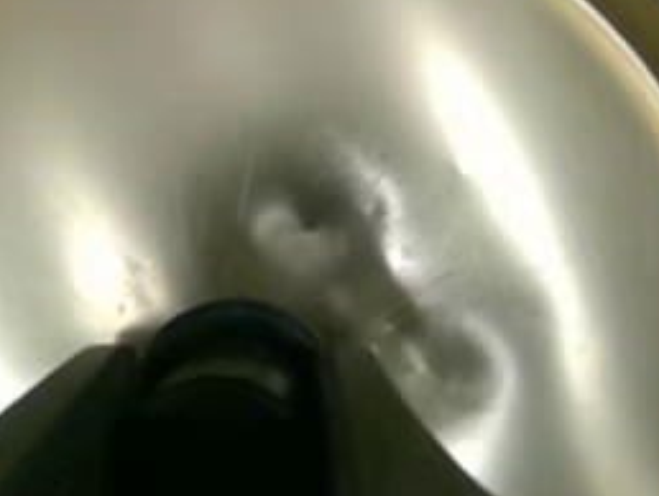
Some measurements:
[INFO] the spot at pixel (637, 200) range from camera (inches): 6
[INFO] distance camera to the spot at pixel (70, 336) (inches): 6
[INFO] the spot at pixel (524, 152) to the spot at pixel (499, 325) straight line (inches): 1
[INFO] the spot at pixel (537, 141) z-depth (inches): 6
[INFO] the spot at pixel (524, 152) depth value (inches): 6
